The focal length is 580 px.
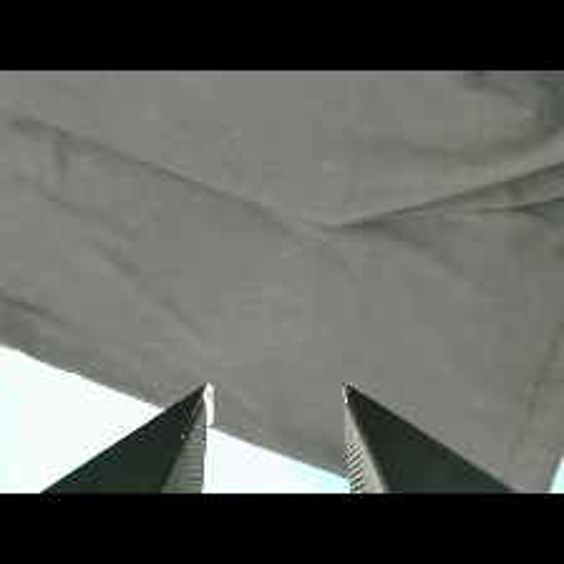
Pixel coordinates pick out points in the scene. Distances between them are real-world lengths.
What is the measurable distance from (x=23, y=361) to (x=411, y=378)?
0.815ft

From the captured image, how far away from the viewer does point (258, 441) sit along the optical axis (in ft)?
1.122

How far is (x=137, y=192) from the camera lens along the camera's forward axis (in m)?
0.332

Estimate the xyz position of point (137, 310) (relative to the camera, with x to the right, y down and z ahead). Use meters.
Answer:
(-0.065, -0.001, 0.349)

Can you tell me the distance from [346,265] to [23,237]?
202 millimetres

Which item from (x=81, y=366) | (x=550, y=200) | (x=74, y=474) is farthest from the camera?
(x=81, y=366)

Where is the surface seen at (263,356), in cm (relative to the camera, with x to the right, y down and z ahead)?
(1.0, 2.4, 32.8)

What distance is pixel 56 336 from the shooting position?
371 mm

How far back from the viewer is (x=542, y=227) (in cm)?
26.6

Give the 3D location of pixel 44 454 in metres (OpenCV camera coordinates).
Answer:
(-0.138, 0.097, 0.396)

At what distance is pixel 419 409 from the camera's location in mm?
304

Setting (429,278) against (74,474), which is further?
(429,278)

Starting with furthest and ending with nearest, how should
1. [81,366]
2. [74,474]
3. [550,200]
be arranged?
[81,366]
[550,200]
[74,474]

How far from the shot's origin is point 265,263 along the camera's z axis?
12.41 inches

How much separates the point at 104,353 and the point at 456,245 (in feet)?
0.710

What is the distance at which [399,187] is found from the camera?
284mm

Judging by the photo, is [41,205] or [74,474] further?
[41,205]

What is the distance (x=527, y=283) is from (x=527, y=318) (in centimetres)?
1.7

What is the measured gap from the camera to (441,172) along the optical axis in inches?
10.85

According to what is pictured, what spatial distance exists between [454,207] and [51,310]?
0.246 metres

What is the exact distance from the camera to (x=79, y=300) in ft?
1.180

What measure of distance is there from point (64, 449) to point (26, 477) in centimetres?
4.2

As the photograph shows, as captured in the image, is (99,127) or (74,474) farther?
(99,127)
